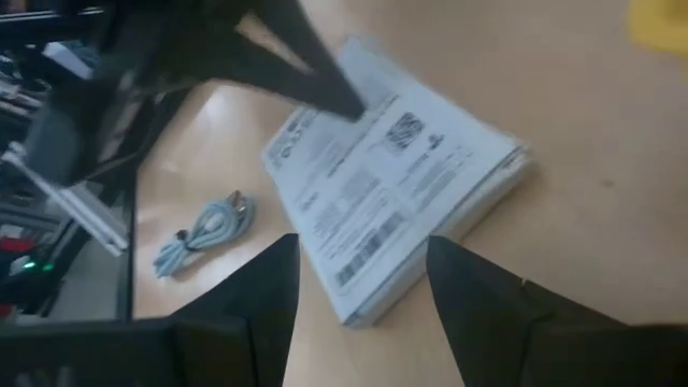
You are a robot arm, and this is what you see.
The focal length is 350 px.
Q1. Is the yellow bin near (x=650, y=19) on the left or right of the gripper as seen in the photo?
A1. right

